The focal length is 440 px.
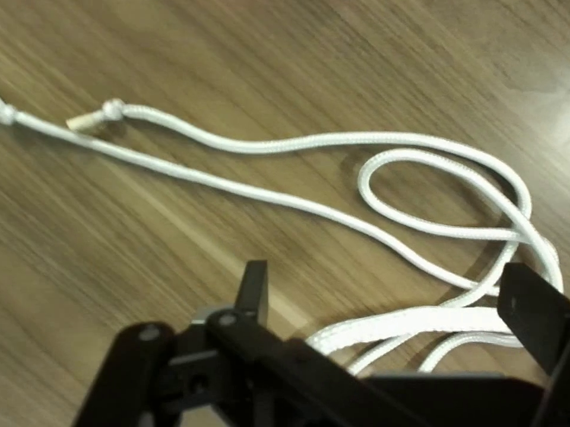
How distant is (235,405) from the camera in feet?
0.37

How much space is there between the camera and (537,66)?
22.6 cm

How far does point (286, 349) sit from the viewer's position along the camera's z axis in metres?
0.09

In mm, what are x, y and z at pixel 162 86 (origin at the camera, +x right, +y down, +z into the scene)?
(-65, -68, 237)

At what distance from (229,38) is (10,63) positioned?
11.6 centimetres

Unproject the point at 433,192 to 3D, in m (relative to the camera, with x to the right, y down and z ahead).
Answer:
(0.084, -0.012, 0.241)

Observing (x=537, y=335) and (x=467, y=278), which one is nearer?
(x=537, y=335)

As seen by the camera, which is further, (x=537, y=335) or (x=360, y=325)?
(x=360, y=325)

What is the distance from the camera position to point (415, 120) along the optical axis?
0.770 feet

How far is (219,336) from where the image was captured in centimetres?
10.9

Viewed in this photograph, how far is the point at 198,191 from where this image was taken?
248 millimetres

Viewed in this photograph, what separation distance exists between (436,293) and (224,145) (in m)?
0.15

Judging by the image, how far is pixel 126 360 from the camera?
9.8 cm

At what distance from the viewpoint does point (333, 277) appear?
255 mm

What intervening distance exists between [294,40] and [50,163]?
0.15 meters

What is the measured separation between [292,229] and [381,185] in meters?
0.06

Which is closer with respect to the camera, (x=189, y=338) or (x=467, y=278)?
(x=189, y=338)
